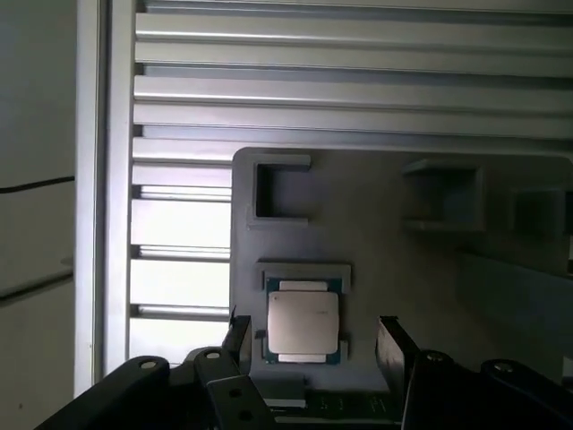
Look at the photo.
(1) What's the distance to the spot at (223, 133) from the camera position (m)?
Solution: 0.230
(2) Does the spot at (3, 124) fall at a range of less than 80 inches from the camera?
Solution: Yes
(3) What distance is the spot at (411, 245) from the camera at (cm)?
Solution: 22.5
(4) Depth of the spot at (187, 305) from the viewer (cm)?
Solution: 23.5
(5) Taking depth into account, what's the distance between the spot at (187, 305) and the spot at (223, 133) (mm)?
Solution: 116
